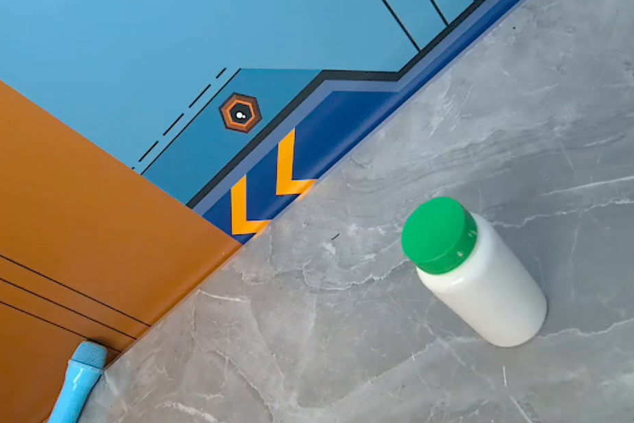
If the gripper traveled in a straight line from the camera to each object, which trip would be longer, the green cap at (439, 237) or the light-blue toy microphone? Format: JSON
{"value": "the light-blue toy microphone"}
Sweeping upward from the bottom border of the picture, would the green cap at (439, 237) be reached before the light-blue toy microphone? Format: JSON
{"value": "no"}
To avoid crossing, the arm entering from the image's right edge should take which object, the light-blue toy microphone or the green cap at (439, 237)? Format: JSON
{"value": "the green cap"}
If a level laser beam moves downward across the image from its top, which of the light-blue toy microphone or the green cap at (439, 237) does it cross first? Format: JSON
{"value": "the green cap"}
If the arm must stay on the far side of the light-blue toy microphone from the green cap at (439, 237), which side of the light-blue toy microphone should it be on, right or left? Format: JSON
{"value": "left"}
